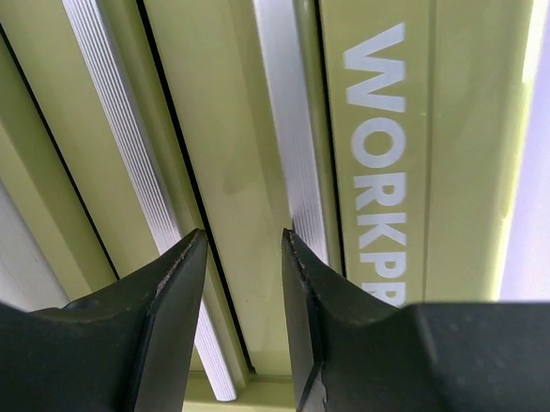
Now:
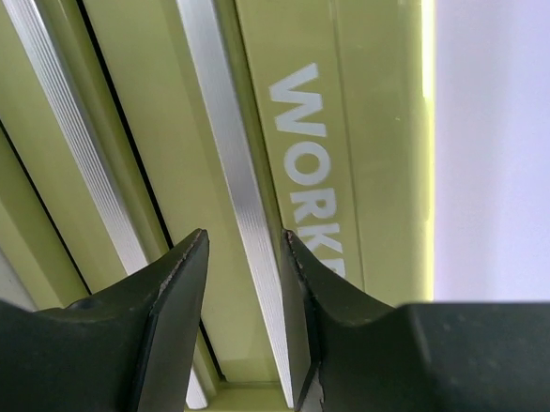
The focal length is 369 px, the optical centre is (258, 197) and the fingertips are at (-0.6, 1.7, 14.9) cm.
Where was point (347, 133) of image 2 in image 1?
[430, 109]
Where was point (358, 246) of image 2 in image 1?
[424, 238]
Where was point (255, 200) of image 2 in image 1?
[311, 185]
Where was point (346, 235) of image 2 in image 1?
[413, 225]
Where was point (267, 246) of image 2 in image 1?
[320, 235]
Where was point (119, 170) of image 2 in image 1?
[161, 149]
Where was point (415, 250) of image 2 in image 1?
[488, 244]
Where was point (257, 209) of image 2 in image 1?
[312, 195]
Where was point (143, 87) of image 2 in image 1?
[192, 54]
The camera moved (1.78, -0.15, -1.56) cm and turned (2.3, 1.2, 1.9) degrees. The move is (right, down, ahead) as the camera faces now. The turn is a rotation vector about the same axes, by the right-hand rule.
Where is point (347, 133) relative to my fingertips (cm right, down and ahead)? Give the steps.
Same point in image 1: (430, 109)
Lens distortion: small
Corrected for the turn = (430, 109) rotated by (-2.3, -1.2, -1.9) degrees = (416, 120)
Disparity in x = 416 − 347 = 69 px
Pixels from centre = 416 − 258 = 158 px
Depth = (focal length × move right − pixels from centre × move ahead) ÷ disparity = (369 × 1.78 − 158 × (-1.56)) ÷ 69 = (656.82 − (-246.48)) ÷ 69 = 903.3 ÷ 69 = 13.1 cm
Right of the camera = (x − centre x) × depth ÷ focal length = (347 − 258) × 13.1 ÷ 369 = 3.2 cm
Down from the camera = (y − centre y) × depth ÷ focal length = (133 − 197) × 13.1 ÷ 369 = -2.3 cm
Offset = (right, down, depth) − fingertips = (3.2, -2.3, 13.1) − (-0.6, 1.7, 14.9) = (3.8, -4.0, -1.8) cm
Between the fingers? no
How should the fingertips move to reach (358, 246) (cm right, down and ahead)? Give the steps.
Same point in image 1: (424, 238)
Lens distortion: small
Corrected for the turn = (424, 238) rotated by (-2.3, -1.2, -1.9) degrees = (417, 247)
Disparity in x = 417 − 358 = 59 px
Pixels from centre = 417 − 258 = 159 px
Depth = (focal length × move right − pixels from centre × move ahead) ÷ disparity = (369 × 1.78 − 159 × (-1.56)) ÷ 59 = (656.82 − (-248.04)) ÷ 59 = 904.86 ÷ 59 = 15.3 cm
Right of the camera = (x − centre x) × depth ÷ focal length = (358 − 258) × 15.3 ÷ 369 = 4.1 cm
Down from the camera = (y − centre y) × depth ÷ focal length = (246 − 197) × 15.3 ÷ 369 = 2.0 cm
Offset = (right, down, depth) − fingertips = (4.1, 2.0, 15.3) − (-0.6, 1.7, 14.9) = (4.7, 0.3, 0.4) cm
Between the fingers? maybe
